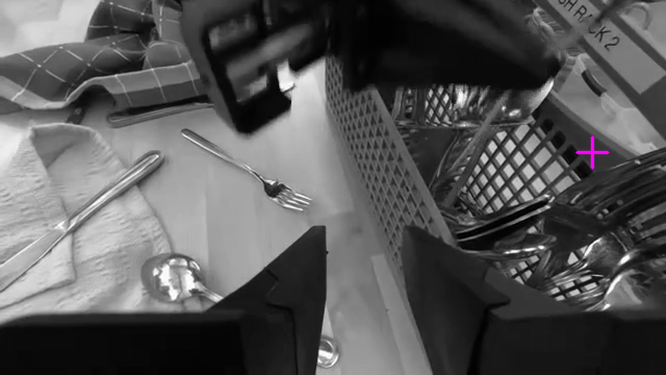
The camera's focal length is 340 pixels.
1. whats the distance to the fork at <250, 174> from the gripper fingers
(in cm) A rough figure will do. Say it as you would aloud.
twenty-six centimetres
